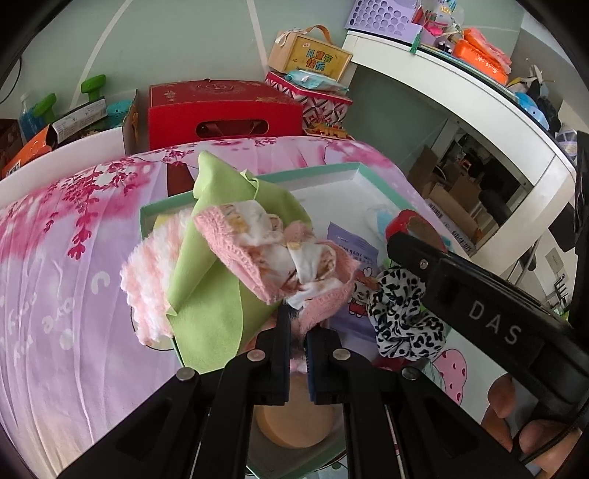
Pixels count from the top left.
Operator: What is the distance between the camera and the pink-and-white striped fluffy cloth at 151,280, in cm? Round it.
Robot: The pink-and-white striped fluffy cloth at 151,280 sits about 12 centimeters away.
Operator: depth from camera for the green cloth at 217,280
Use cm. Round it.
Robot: About 11 centimeters from the camera.
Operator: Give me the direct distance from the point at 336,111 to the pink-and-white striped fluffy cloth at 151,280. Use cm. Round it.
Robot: I get 64 centimeters.
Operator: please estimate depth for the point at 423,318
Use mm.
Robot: The camera is 122 millimeters from the point at 423,318.
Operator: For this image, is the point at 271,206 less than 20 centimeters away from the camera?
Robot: Yes
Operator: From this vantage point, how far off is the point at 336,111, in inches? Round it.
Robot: 22 inches.
